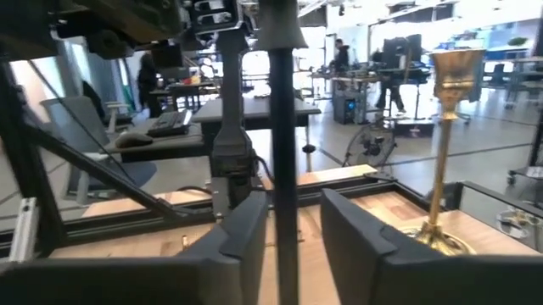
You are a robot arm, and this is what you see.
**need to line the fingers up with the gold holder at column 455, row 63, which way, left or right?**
right

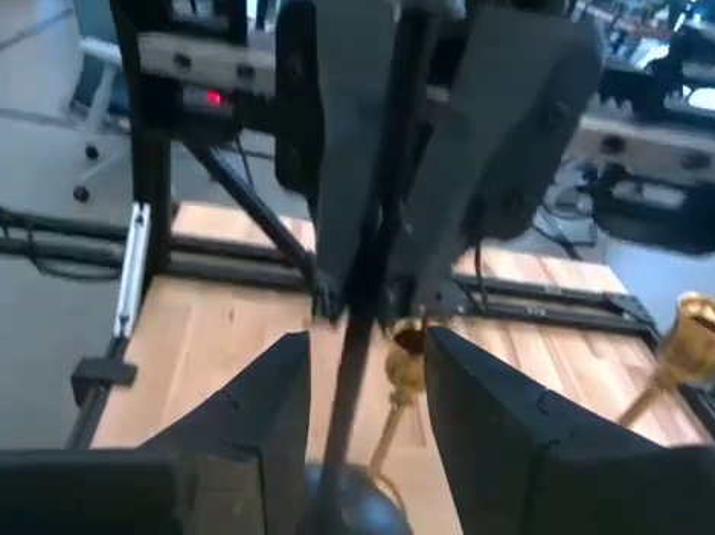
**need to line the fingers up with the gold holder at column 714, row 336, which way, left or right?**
right

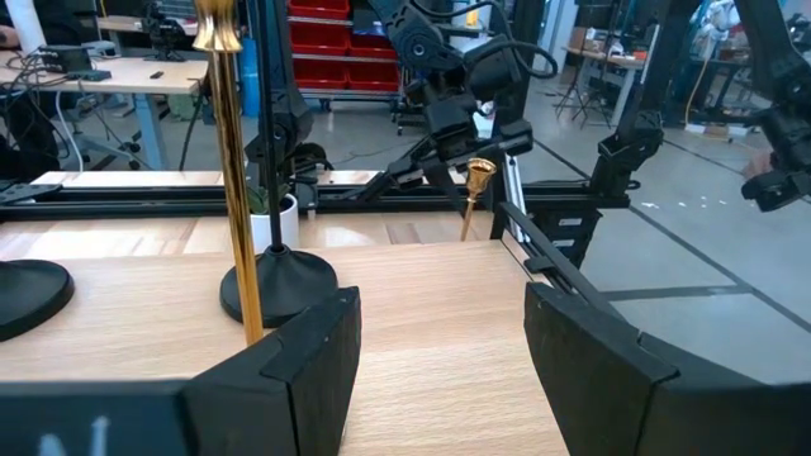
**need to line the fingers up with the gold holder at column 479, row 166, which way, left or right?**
right

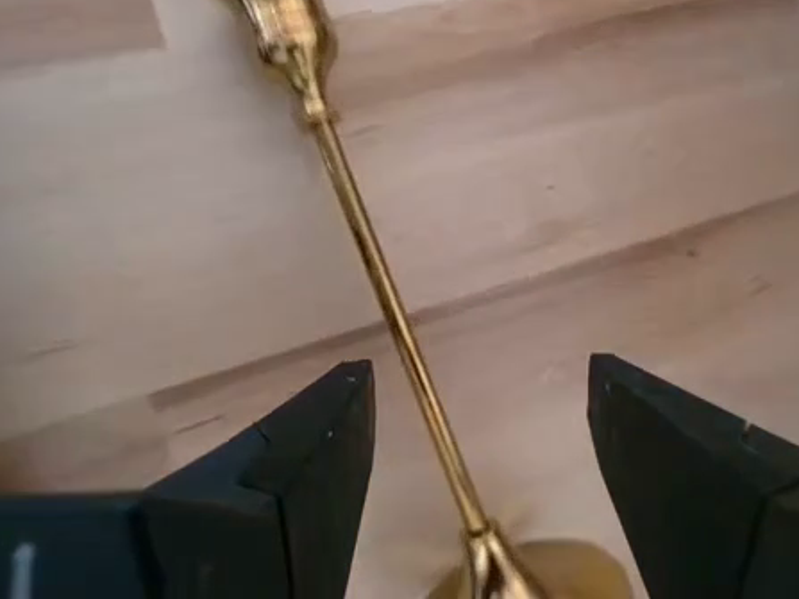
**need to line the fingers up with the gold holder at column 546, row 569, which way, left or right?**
right

